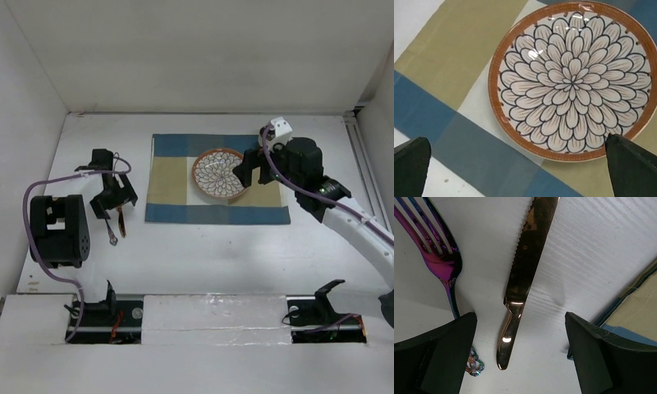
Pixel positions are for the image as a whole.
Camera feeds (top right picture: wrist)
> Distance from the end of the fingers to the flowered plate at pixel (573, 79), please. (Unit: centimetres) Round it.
Approx. 25 cm.
